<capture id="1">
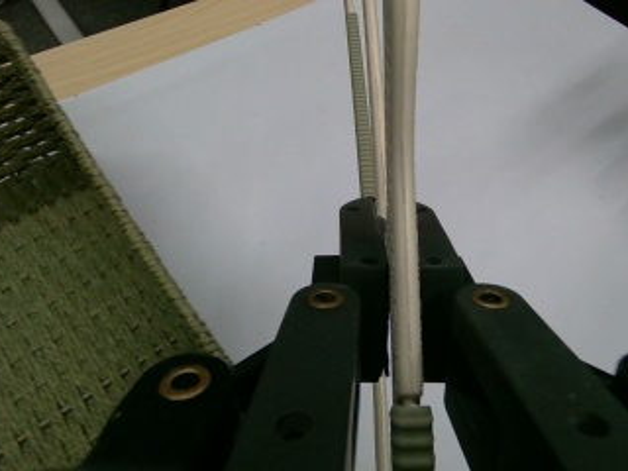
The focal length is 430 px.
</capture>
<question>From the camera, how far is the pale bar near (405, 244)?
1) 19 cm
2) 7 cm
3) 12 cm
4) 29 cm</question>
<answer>2)</answer>
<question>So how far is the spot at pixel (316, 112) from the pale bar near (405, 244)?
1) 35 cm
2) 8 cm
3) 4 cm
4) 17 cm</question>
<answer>1)</answer>
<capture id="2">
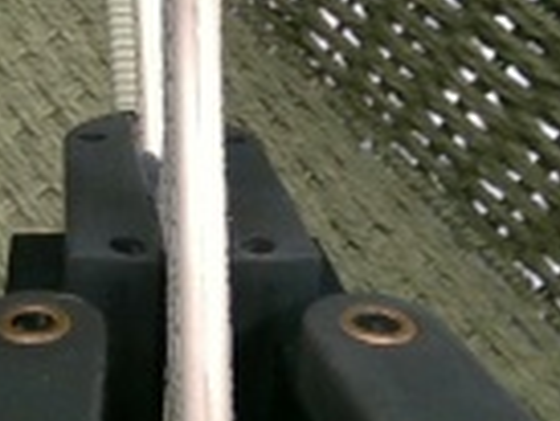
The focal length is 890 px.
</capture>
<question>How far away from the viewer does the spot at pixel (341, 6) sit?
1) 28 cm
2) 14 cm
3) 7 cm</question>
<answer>1)</answer>
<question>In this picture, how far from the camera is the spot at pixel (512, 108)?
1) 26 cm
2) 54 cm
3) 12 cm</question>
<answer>1)</answer>
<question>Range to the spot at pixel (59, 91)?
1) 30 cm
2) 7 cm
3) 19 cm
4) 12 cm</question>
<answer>1)</answer>
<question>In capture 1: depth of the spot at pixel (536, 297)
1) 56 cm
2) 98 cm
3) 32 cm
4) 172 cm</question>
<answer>3)</answer>
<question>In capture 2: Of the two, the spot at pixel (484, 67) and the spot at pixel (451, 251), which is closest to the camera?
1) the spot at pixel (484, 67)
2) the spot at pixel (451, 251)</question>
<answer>1)</answer>
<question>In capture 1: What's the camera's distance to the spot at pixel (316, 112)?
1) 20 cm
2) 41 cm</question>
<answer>2)</answer>
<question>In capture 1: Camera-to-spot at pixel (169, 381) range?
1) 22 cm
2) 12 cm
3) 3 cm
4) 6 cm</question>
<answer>4)</answer>
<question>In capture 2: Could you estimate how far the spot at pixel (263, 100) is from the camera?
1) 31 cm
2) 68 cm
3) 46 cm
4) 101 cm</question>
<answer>1)</answer>
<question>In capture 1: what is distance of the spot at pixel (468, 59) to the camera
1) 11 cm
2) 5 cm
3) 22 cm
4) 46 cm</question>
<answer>4)</answer>
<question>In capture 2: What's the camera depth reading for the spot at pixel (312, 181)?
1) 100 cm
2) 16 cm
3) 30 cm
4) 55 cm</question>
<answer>3)</answer>
